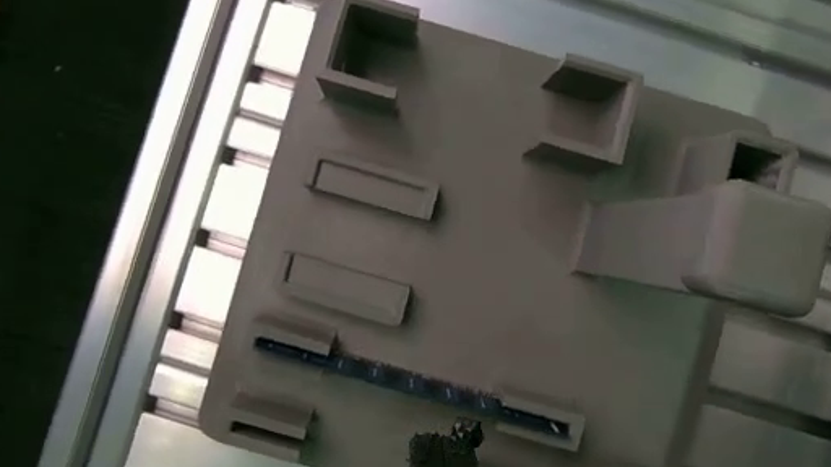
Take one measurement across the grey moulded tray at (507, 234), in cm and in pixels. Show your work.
True size ≈ 20.9 cm
Edges: (260, 208), (703, 336)
Apparent size = sqrt((703 - 260)^2 + (336 - 208)^2) = 461 px
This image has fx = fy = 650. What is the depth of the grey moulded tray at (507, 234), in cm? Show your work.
Depth = focal length * true size / apparent size = 650 * 20.9 / 461 = 29.5 cm
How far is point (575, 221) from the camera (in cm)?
29.1
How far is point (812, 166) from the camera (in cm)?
30.2
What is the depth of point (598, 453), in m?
0.288
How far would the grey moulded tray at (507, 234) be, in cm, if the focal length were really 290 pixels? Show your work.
Depth = focal length * true size / apparent size = 290 * 20.9 / 461 = 13.1 cm
